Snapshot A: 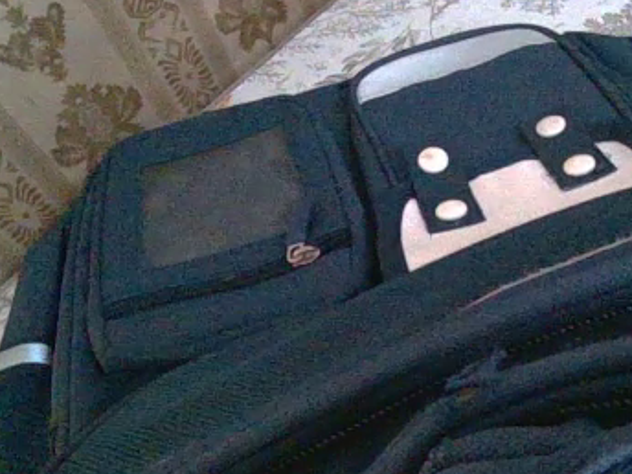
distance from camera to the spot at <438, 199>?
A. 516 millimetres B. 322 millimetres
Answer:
B
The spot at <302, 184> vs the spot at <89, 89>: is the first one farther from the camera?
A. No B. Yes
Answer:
A
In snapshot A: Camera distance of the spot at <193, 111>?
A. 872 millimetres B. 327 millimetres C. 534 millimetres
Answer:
C
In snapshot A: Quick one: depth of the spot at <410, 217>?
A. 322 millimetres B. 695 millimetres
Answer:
A
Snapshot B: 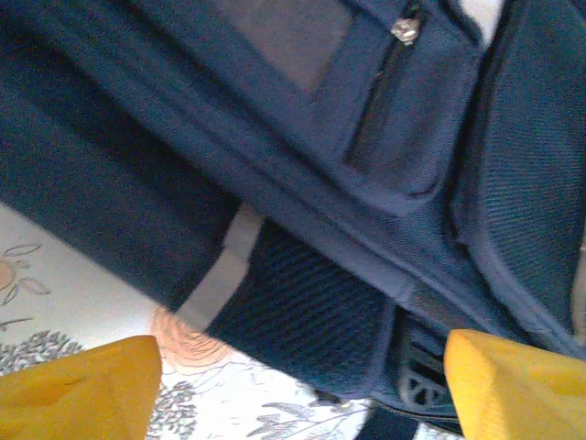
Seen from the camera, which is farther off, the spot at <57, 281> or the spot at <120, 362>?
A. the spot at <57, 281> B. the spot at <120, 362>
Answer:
A
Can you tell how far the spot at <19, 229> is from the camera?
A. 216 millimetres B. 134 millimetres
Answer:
B
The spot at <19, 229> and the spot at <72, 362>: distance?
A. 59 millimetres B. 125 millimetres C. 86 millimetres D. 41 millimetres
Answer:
C
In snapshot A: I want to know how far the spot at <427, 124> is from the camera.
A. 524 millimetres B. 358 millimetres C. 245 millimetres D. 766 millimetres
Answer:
B
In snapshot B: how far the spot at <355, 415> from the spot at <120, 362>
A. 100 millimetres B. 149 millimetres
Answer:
B
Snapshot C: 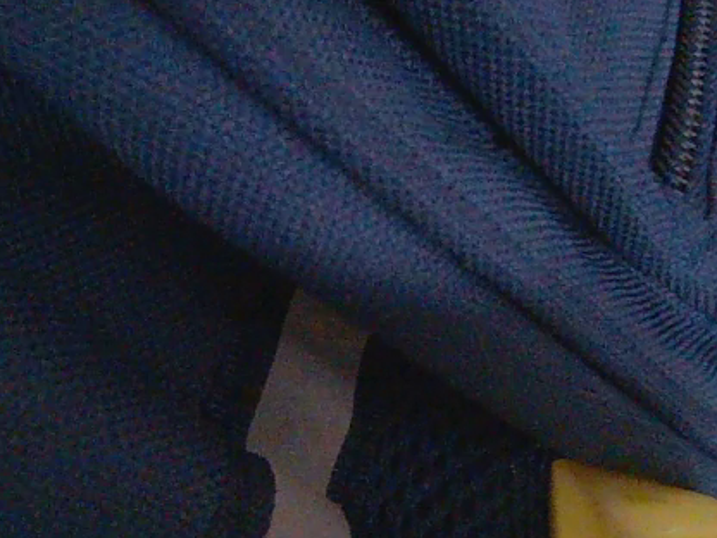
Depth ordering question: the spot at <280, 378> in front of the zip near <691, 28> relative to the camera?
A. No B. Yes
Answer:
B
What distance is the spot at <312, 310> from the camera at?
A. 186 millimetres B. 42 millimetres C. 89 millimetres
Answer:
C
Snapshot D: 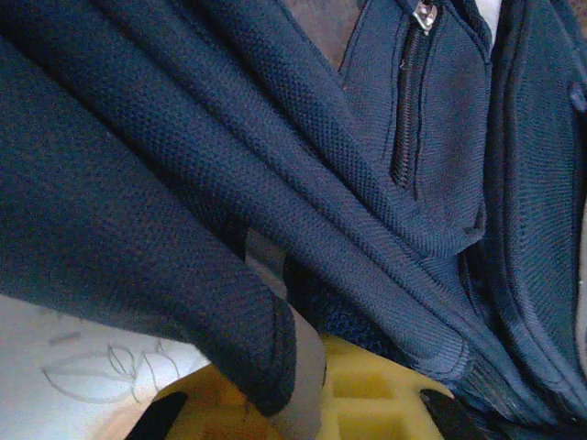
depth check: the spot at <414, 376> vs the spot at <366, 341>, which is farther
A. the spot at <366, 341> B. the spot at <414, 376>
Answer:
A
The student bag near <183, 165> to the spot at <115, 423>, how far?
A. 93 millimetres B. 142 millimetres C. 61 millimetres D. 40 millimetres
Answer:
A
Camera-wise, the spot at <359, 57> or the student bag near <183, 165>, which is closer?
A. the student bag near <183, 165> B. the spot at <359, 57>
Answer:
A
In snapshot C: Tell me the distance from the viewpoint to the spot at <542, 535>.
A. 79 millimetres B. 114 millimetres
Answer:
A
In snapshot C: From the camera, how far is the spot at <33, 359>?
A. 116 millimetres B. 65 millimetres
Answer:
B
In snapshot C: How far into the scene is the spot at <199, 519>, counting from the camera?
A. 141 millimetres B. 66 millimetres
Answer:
B
